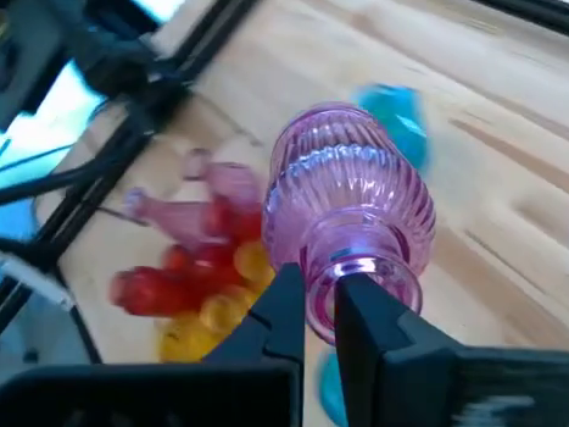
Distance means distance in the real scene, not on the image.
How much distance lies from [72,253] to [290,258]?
724mm

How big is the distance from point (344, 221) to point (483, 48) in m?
0.455

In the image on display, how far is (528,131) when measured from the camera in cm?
42.0

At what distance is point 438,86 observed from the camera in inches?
18.91

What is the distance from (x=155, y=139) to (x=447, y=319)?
0.550 metres

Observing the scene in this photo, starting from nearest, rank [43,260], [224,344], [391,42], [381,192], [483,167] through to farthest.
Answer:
[224,344], [381,192], [483,167], [391,42], [43,260]

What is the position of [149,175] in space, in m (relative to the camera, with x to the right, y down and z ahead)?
(-0.236, -0.067, 0.684)

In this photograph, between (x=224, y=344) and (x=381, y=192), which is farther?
(x=381, y=192)

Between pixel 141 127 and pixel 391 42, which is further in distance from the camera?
pixel 141 127

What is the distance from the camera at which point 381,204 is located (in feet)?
0.396

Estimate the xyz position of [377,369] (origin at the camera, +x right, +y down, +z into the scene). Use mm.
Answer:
(14, 23, 60)

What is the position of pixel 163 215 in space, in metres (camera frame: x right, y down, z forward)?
(-0.129, 0.002, 0.420)

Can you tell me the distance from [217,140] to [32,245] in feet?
1.309

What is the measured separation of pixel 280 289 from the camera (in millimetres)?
85

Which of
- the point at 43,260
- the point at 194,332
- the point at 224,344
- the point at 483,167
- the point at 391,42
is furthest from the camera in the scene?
the point at 43,260

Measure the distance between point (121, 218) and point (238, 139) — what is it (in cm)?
28.0

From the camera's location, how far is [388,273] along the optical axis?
4.09 inches

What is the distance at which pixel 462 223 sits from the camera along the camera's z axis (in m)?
0.428

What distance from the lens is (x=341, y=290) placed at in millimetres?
85

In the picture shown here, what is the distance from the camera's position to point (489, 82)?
0.453 m

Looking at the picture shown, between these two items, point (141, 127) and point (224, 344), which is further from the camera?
point (141, 127)

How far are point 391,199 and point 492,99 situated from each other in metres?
0.402

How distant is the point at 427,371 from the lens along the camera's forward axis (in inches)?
1.76
